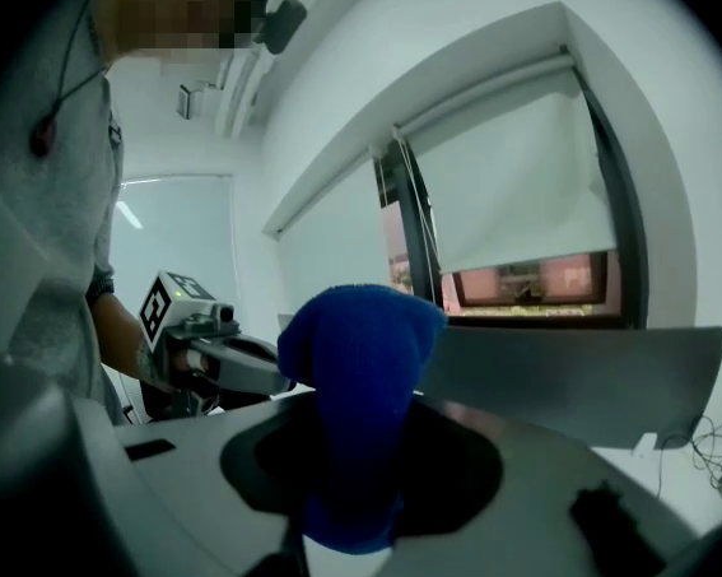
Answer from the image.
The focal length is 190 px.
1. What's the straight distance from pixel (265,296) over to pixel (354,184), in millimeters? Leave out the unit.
1210
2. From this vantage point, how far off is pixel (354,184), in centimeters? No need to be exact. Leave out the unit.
86
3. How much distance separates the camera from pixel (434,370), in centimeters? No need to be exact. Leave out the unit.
43
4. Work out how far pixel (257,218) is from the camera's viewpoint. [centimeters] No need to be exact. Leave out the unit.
156
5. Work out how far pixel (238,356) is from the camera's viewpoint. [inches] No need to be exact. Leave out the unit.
6
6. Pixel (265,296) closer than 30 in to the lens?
No
